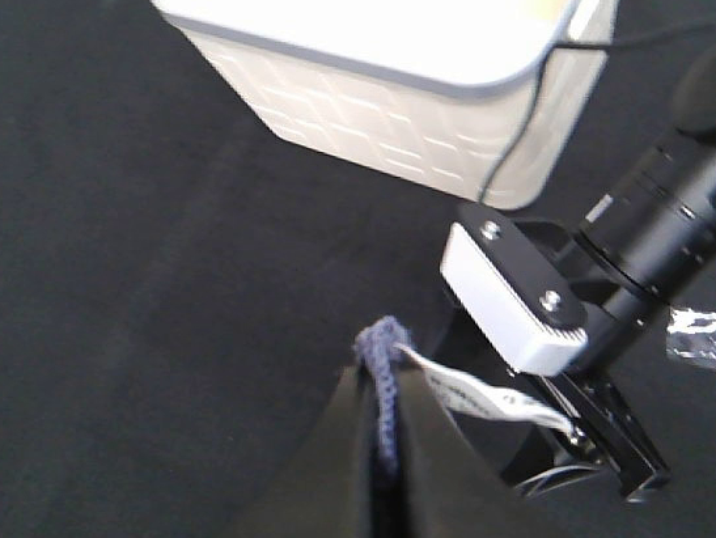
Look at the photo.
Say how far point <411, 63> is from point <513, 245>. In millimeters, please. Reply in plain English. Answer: Somewhere around 132 mm.
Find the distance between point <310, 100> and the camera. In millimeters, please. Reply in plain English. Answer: The camera is 458 mm from point <310, 100>.
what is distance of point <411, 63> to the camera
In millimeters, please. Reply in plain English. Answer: 359 mm or so.
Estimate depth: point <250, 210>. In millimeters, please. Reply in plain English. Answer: It's roughly 555 mm from the lens.
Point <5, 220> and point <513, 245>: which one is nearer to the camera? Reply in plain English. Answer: Should be point <513, 245>.
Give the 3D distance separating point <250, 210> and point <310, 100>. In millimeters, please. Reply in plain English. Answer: I'd say 133 mm.
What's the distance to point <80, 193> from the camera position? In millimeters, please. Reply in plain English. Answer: About 617 mm from the camera.
